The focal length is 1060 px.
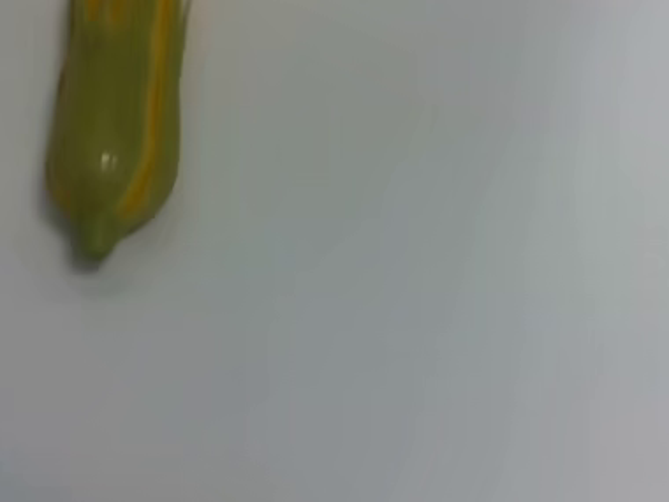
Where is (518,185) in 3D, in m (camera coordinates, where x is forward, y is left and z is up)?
(0.448, -0.078, 0.028)

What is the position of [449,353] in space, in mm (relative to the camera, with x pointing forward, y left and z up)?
(406, -44, -39)

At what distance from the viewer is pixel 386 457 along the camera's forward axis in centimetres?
38.5

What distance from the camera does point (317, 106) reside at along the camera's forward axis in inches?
18.65

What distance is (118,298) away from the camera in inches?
16.70

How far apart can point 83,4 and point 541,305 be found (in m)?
0.23

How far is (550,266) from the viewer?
1.397ft

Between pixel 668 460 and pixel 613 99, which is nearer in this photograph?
pixel 668 460

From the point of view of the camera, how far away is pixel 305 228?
439mm

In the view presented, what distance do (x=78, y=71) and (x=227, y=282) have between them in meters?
0.10

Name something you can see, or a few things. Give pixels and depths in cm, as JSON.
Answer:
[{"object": "corn cob", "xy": [118, 120], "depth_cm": 41.8}]

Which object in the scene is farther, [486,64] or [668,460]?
[486,64]

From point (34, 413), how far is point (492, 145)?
8.44 inches

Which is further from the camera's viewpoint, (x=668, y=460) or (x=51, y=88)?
(x=51, y=88)

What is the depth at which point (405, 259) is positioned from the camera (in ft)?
1.41

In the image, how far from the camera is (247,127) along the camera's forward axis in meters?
0.47

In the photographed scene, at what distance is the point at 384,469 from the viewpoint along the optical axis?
1.257ft

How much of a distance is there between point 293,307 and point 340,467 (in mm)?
68
